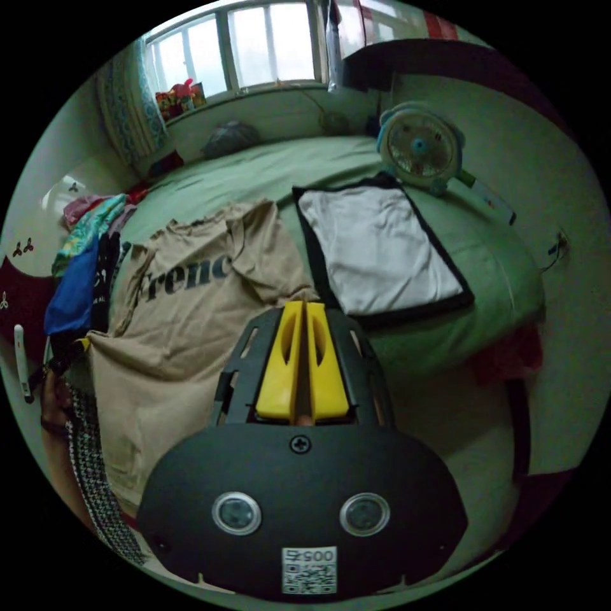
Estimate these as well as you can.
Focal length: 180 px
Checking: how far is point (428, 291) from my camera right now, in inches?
Roughly 10.2 in from the viewpoint.
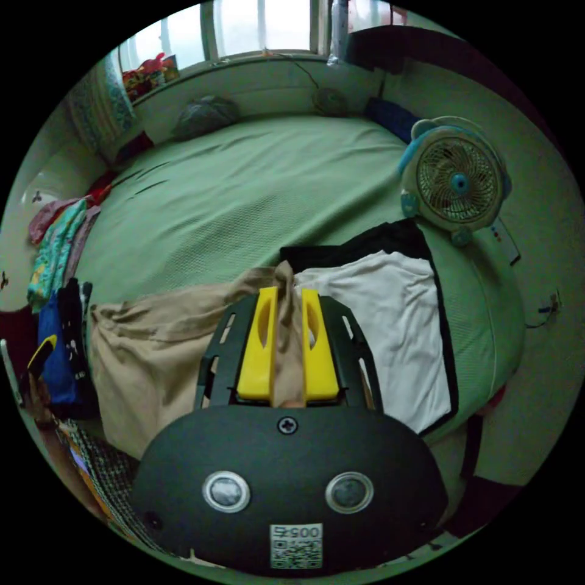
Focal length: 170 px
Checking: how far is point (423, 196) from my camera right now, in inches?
Roughly 12.6 in from the viewpoint.
